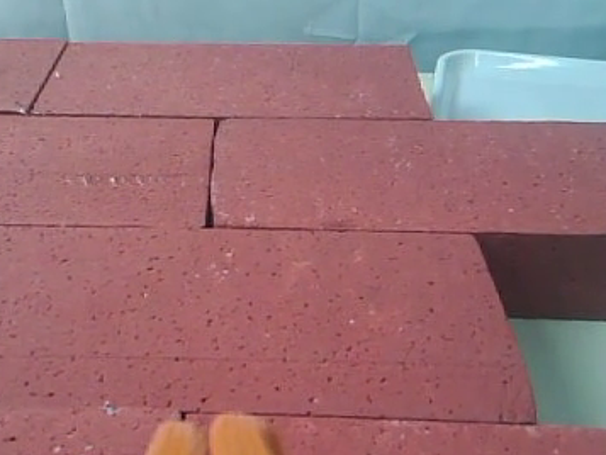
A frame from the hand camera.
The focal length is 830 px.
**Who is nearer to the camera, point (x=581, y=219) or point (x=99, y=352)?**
point (x=99, y=352)

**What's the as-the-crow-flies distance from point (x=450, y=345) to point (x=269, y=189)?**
13.6 cm

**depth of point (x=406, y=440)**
28.8 cm

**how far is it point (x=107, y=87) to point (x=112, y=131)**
5.9 cm

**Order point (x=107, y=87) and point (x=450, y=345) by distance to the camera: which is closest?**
point (x=450, y=345)

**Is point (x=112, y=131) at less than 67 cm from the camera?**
yes

